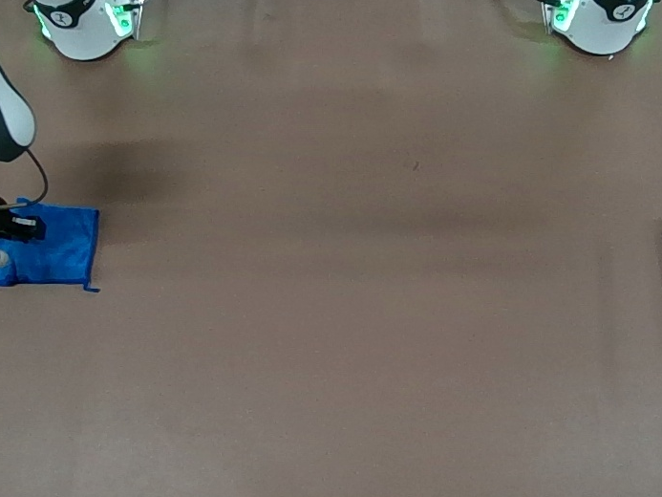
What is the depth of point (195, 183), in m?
1.206
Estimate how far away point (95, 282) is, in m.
1.137
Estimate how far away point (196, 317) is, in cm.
111.1
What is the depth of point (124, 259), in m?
1.145
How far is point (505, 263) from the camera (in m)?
1.127
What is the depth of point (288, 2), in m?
1.336
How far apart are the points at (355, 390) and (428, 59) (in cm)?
69.1
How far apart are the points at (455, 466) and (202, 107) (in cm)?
83.1
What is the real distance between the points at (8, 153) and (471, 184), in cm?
78.0
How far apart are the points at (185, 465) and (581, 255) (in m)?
0.777
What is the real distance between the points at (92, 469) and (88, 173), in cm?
55.5
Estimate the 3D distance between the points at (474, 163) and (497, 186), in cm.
6.5
